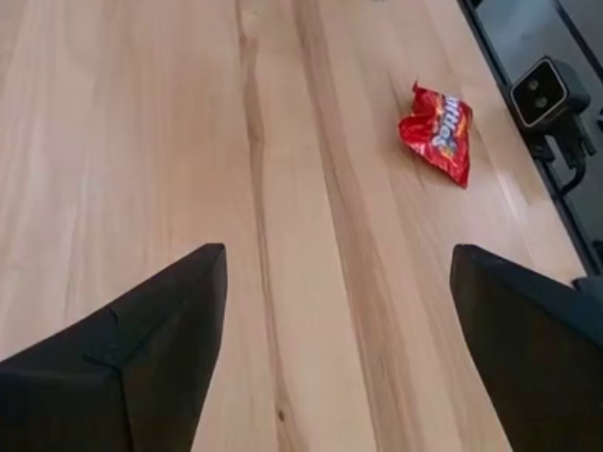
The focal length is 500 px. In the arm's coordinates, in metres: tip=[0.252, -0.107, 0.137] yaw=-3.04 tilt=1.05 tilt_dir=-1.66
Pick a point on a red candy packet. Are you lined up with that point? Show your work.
Red candy packet: at (433, 128)
Where the gripper would land if it went straight down: (221, 419)
Offset right in the image ~ 0.128 m
Offset up in the image ~ 0.197 m
Image right, in the arm's axes = (cos(yaw), sin(yaw)) = (cos(-3.04), sin(-3.04)) = (-0.995, -0.101)
Image up, in the arm's axes = (-sin(yaw), cos(yaw)) = (0.101, -0.995)
Move = offset right * image right + offset up * image up = 0.128 * (-0.995, -0.101) + 0.197 * (0.101, -0.995) = (-0.107, -0.209) m
Goal = tip + move = (0.252, -0.107) + (-0.107, -0.209) = (0.145, -0.316) m
Distance to move = sqrt((-0.107)**2 + (-0.209)**2) = 0.235 m
Lined up (within 0.02 m)? 0.235 >= 0.02, so no
